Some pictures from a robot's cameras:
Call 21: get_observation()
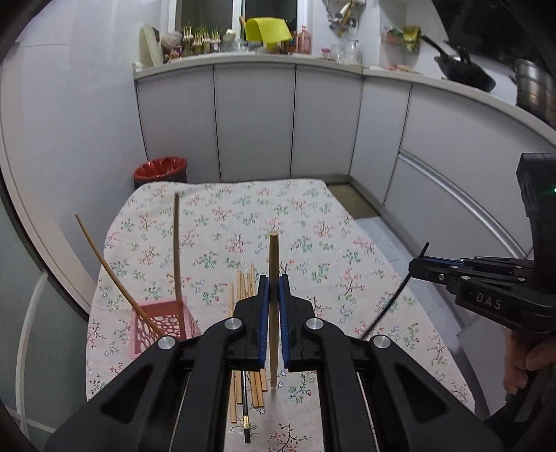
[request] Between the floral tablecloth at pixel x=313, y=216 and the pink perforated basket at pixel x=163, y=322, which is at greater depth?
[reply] The floral tablecloth
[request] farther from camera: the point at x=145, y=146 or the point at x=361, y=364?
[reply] The point at x=145, y=146
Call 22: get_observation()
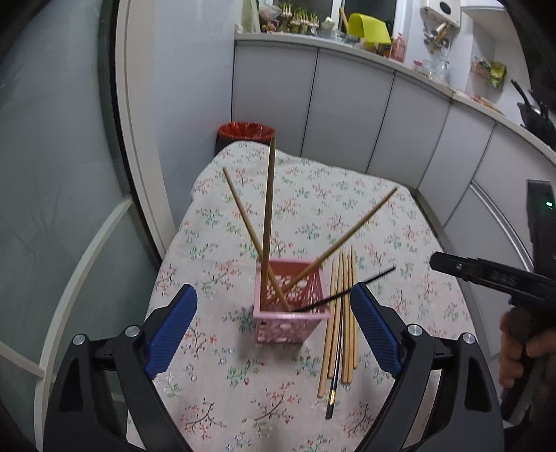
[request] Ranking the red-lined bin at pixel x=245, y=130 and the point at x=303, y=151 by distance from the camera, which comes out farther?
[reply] The point at x=303, y=151
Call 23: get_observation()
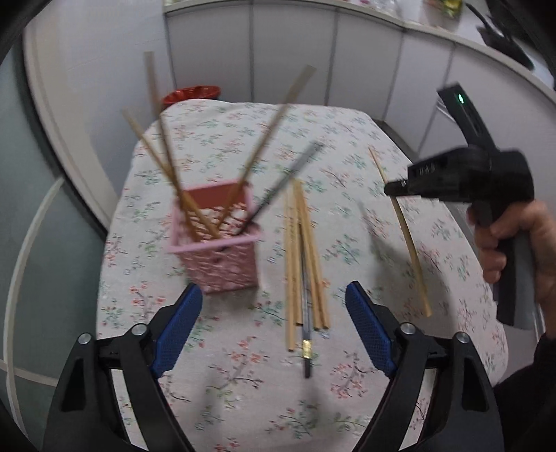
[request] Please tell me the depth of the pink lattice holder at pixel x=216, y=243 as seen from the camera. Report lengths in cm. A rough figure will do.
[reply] 16 cm
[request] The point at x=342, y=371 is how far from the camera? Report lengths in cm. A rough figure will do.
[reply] 18 cm
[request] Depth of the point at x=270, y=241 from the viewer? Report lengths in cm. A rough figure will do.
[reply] 28 cm
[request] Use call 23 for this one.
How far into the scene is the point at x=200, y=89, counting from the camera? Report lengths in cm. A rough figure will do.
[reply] 79 cm
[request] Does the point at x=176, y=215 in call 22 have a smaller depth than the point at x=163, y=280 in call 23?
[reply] Nope
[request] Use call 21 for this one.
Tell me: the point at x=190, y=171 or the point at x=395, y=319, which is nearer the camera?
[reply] The point at x=395, y=319
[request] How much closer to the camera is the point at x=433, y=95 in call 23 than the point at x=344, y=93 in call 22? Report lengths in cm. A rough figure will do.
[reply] 23 cm
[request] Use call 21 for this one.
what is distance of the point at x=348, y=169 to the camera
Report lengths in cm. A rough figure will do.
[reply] 127 cm
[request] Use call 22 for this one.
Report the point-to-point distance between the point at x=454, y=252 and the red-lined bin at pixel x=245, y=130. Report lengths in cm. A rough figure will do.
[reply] 119 cm
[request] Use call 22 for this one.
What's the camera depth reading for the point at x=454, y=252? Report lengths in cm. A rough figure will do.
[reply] 77 cm
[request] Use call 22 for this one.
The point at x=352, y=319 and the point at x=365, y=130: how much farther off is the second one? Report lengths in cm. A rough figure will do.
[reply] 68 cm
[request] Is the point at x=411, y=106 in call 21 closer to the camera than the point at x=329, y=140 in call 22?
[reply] Yep
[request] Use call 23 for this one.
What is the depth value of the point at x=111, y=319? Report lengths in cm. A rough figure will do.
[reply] 19 cm
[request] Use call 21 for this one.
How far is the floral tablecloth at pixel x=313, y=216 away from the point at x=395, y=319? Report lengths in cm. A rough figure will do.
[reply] 31 cm
